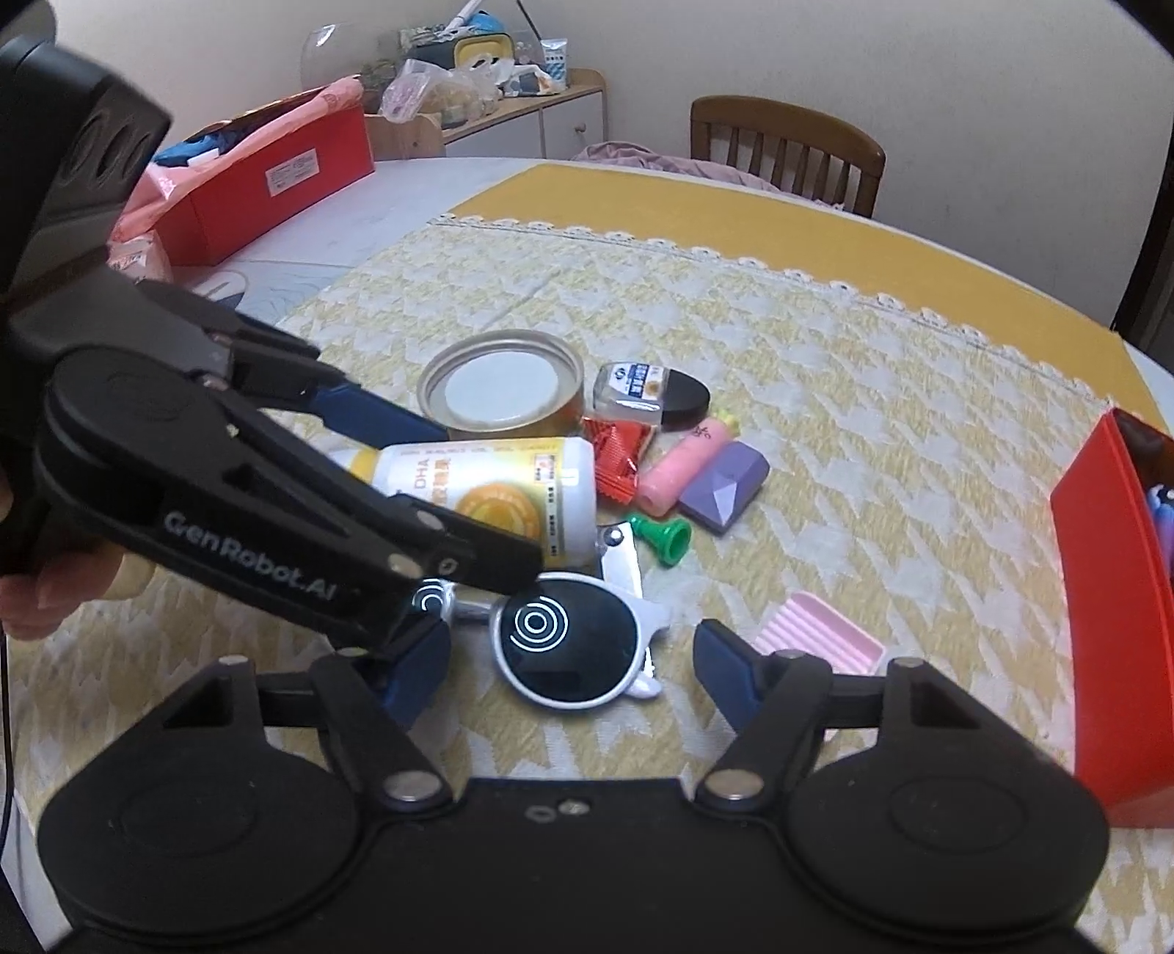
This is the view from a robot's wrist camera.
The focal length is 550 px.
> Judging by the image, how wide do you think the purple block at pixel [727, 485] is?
approx. 2.2 centimetres
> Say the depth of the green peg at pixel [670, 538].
approx. 19.6 centimetres
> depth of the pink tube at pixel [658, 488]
approx. 20.7 centimetres
